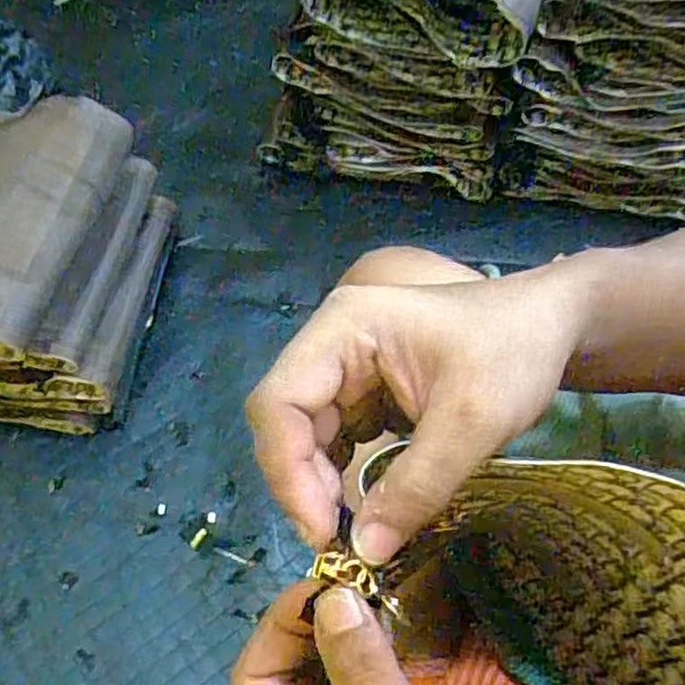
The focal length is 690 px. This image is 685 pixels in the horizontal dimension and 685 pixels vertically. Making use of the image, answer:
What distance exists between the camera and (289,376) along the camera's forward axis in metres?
0.21

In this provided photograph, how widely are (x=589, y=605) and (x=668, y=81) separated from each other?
548mm

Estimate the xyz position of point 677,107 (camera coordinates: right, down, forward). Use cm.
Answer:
(33.6, -23.6, 69.2)

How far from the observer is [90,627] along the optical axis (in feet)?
1.84

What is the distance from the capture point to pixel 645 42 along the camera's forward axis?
25.85 inches

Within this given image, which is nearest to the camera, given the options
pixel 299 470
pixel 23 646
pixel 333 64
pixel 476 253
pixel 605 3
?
pixel 299 470

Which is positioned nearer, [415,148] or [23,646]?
[23,646]

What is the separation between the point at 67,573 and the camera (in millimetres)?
585

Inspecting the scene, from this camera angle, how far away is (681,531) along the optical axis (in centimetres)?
24.9

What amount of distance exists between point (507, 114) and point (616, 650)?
545 millimetres

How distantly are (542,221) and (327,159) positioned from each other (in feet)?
0.88

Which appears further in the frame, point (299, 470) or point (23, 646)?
point (23, 646)

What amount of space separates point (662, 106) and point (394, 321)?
604mm

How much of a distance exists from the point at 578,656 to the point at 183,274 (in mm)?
505

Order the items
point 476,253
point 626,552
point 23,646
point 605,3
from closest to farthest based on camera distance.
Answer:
point 626,552 → point 23,646 → point 605,3 → point 476,253

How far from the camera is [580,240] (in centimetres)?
83.7

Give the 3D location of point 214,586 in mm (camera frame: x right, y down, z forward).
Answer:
(-107, 202, 571)

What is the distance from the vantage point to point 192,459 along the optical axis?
2.049 feet

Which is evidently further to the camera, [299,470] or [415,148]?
[415,148]

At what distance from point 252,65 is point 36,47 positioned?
1.100ft

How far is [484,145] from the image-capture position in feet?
2.47

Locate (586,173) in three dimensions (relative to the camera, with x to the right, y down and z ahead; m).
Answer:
(0.270, -0.187, 0.762)

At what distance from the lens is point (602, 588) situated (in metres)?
0.33
